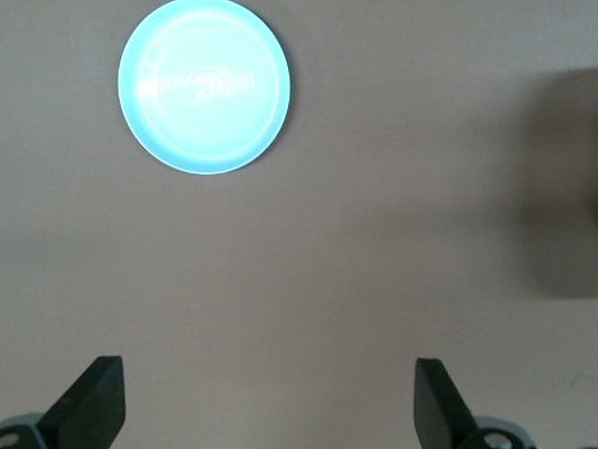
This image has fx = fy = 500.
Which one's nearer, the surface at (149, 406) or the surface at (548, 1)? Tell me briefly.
That's the surface at (548, 1).
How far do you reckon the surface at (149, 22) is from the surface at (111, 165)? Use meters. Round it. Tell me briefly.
They're about 0.16 m apart.
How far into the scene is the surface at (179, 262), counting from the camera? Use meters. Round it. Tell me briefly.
Maybe 0.59 m.
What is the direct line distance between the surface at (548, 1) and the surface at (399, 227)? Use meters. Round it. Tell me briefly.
Somewhere around 0.28 m.
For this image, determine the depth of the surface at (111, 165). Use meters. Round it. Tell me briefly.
Close to 0.56 m.
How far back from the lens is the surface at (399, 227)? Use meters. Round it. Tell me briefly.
I'd say 0.56 m.
